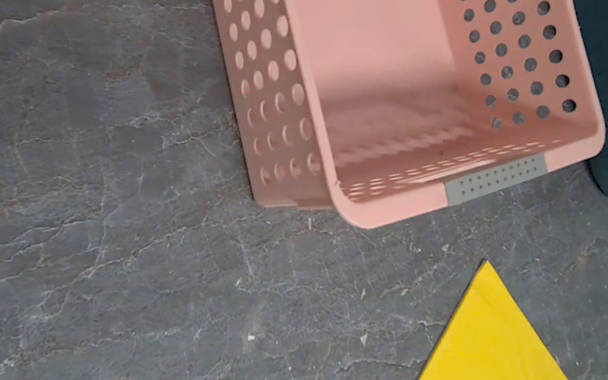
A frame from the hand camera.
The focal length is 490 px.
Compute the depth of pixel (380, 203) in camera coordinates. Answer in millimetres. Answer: 222 millimetres
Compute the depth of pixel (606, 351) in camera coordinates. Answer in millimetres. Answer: 455 millimetres
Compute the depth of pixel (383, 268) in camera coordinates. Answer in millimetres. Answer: 332 millimetres
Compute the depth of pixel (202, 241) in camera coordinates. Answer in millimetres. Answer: 262 millimetres
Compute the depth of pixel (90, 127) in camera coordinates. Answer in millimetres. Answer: 232 millimetres
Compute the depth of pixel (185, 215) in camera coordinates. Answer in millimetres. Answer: 258 millimetres
